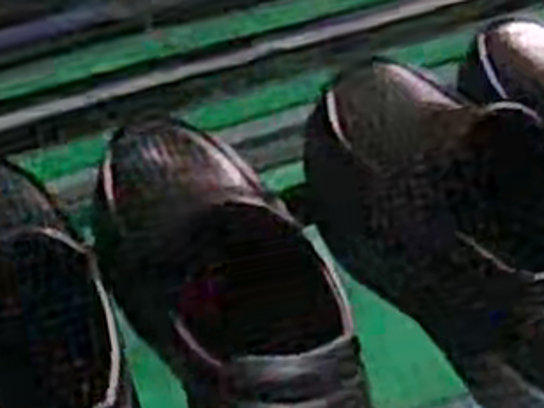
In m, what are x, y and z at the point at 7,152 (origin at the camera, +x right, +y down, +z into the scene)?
(-0.130, -0.025, 0.664)

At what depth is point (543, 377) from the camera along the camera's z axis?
59.6cm

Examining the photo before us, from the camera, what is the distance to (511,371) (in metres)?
0.604

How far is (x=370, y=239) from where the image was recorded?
0.648 meters

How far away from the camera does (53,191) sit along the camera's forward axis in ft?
2.174

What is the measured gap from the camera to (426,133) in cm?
63.9

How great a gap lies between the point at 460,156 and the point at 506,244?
4.8 centimetres

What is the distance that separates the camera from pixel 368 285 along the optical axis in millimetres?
647

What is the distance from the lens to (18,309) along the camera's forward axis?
648mm

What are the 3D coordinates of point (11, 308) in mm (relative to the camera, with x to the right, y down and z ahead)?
(-125, 50, 648)

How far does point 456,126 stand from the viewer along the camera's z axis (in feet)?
2.074

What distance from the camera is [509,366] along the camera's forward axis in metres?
0.604

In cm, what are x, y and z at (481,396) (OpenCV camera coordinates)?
(9.7, 8.9, 61.1)
